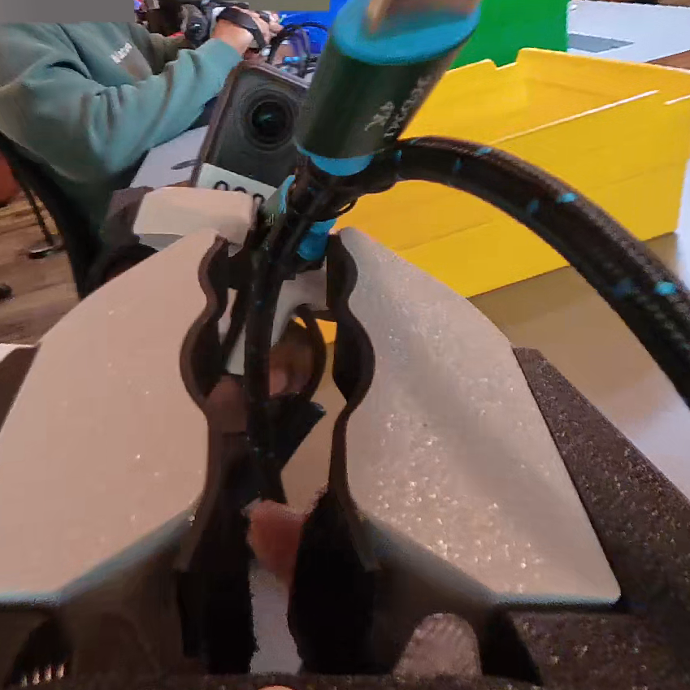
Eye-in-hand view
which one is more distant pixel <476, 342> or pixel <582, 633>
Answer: pixel <476, 342>
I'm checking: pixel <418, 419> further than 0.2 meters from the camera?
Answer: no
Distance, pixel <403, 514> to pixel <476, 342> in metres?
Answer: 0.033 meters
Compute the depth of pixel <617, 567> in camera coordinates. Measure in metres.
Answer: 0.072 meters
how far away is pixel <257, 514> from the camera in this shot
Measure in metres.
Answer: 0.211 meters
